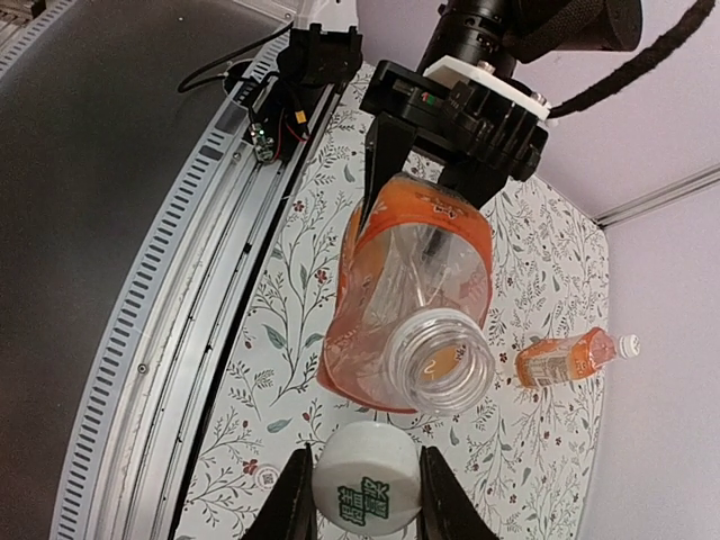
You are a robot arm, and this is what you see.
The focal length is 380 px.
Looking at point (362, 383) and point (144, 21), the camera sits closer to point (362, 383).
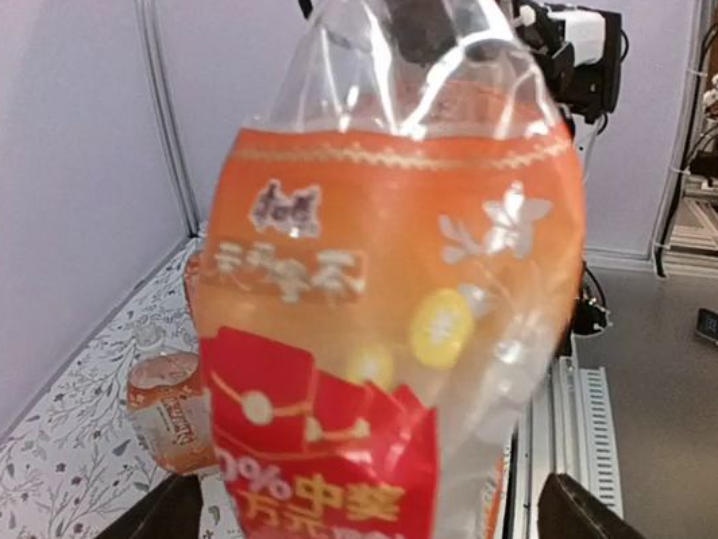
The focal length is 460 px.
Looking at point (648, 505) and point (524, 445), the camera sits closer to point (648, 505).
